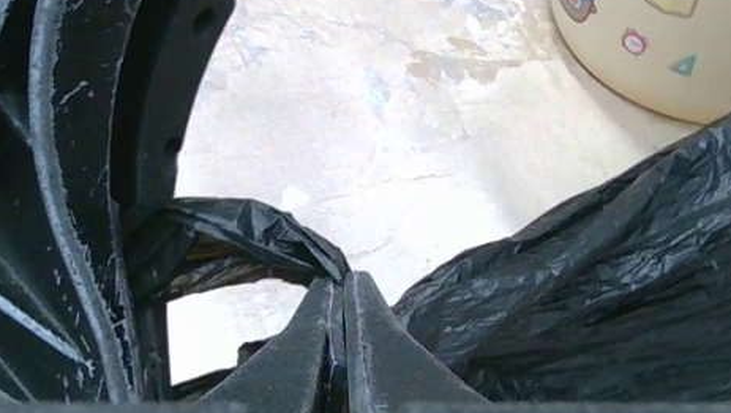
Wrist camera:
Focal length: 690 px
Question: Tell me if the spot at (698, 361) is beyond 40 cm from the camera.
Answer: no

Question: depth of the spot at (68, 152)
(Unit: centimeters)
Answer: 13.8 cm

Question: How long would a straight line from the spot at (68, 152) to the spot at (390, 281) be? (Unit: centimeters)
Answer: 25.0 cm

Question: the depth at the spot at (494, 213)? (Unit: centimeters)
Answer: 39.2 cm

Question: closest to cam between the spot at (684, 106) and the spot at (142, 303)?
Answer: the spot at (142, 303)

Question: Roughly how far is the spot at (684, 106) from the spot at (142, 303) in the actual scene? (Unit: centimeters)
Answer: 35.4 cm

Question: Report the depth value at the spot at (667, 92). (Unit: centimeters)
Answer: 40.4 cm

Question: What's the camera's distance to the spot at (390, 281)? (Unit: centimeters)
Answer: 37.0 cm

